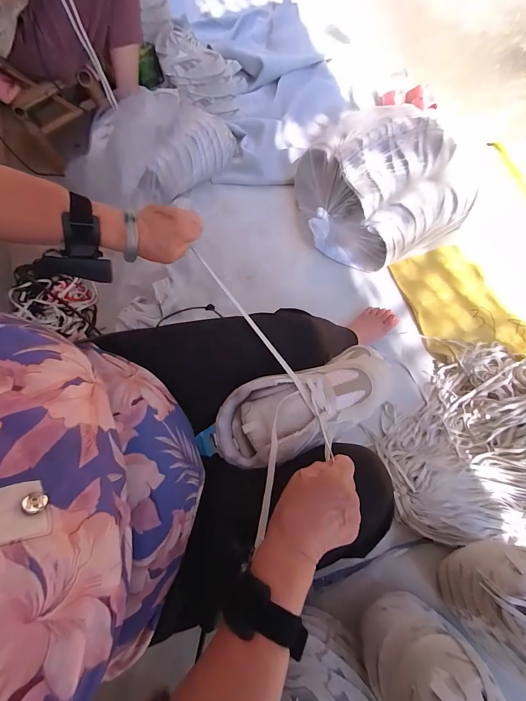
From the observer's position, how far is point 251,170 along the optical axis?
3.468ft

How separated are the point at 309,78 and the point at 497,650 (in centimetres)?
169.4

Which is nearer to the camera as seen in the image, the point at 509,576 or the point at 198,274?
the point at 509,576

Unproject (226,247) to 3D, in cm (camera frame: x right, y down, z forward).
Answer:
(-11.2, -31.8, 96.1)

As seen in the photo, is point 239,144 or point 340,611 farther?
point 239,144

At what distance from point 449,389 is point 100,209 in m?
0.81

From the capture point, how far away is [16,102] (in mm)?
930

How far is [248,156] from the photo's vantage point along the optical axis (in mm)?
1054

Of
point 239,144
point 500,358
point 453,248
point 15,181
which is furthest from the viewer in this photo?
point 239,144

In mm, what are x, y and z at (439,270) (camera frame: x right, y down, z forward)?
(514, -232, 903)

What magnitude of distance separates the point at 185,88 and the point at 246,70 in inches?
11.65

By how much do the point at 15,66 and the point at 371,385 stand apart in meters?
1.30

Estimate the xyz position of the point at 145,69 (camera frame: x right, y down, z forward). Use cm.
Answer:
(-44.1, -105.3, 116.1)

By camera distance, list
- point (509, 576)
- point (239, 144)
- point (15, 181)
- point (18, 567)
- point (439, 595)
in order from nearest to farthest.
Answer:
point (18, 567), point (15, 181), point (509, 576), point (439, 595), point (239, 144)

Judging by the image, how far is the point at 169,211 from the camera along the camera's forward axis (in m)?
0.41

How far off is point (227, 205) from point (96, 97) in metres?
0.57

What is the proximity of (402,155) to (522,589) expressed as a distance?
890mm

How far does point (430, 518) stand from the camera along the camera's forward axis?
2.076 ft

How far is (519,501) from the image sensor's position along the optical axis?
647 mm

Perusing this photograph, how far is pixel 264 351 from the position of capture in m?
0.58

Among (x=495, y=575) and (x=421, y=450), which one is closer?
(x=495, y=575)

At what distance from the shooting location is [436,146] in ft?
2.62

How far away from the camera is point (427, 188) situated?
32.38 inches
